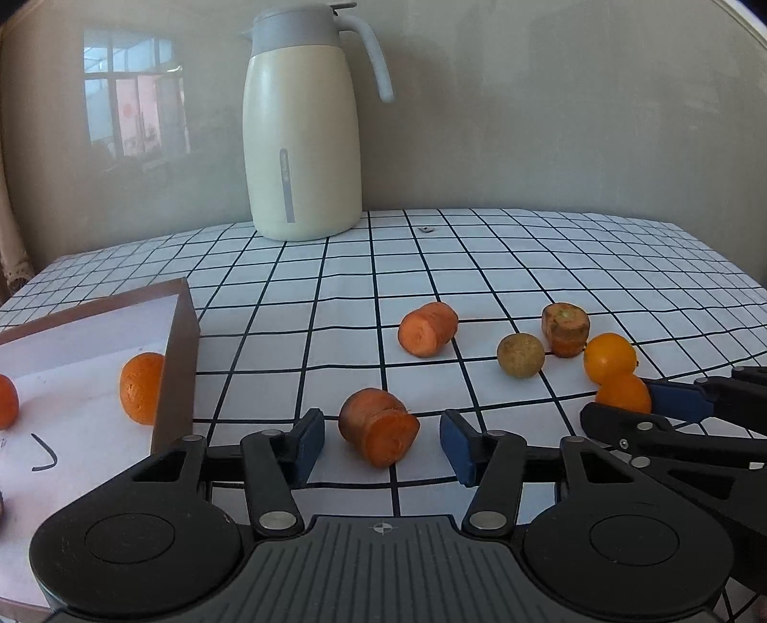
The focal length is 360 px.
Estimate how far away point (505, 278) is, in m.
0.298
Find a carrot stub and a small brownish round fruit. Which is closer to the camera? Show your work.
Carrot stub: pixel (374, 420), depth ~ 14.0 cm
Small brownish round fruit: pixel (520, 353), depth ~ 18.5 cm
Depths: 14.0 < 18.5
Closer to the camera: carrot stub
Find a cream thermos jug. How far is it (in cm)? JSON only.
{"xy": [299, 109], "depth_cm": 29.6}
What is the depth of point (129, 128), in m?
0.363
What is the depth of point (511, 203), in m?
0.479
